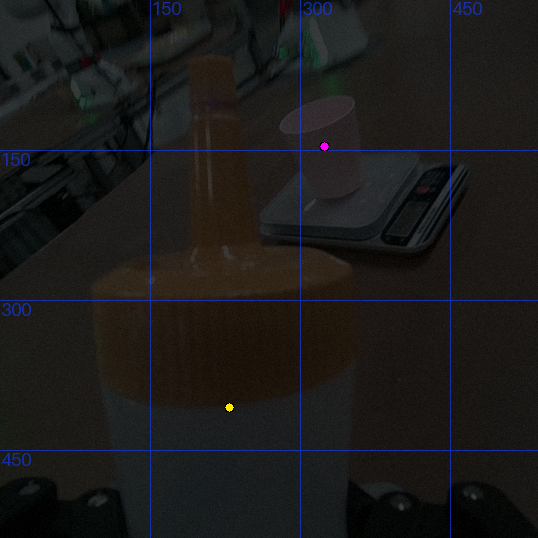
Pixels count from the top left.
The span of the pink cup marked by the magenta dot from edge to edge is seven centimetres.
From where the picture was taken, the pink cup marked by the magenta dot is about forty-four centimetres away.
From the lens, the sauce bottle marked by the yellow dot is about eight centimetres away.
